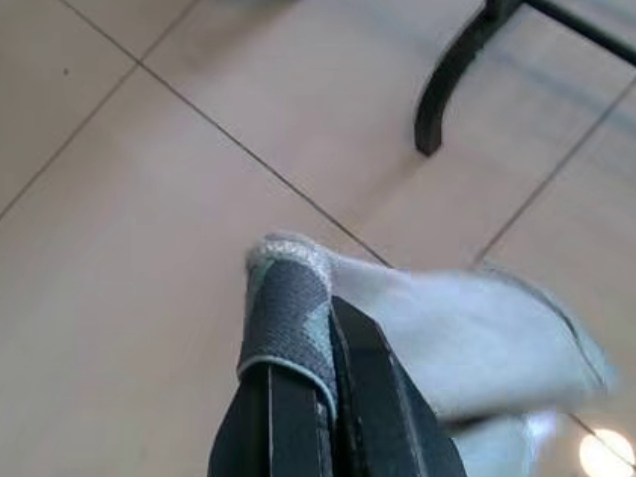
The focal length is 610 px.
What's the length of the vector from the point at [85, 311] to the point at [130, 18] (centimeters)? Just the number. -> 48.4
I'm checking: the point at [80, 278] further than 200 cm from the camera? (Y/N) -> N
Tell me the distance from the viewpoint to the point at [163, 166]. Answer in centimeters. Just the number. -> 88.7
What's the camera depth reading for the point at [541, 100] (centimeters)? Just the number. -> 79.7
how far is it the point at [541, 100] to the point at [204, 14]
Answer in centimeters. Just the number. -> 51.5
depth of the point at [24, 320]
Answer in centimeters. Just the number. -> 85.7
How far does the point at [130, 18] lie from the point of view of this shot (centimeters)? Just the number. -> 97.8
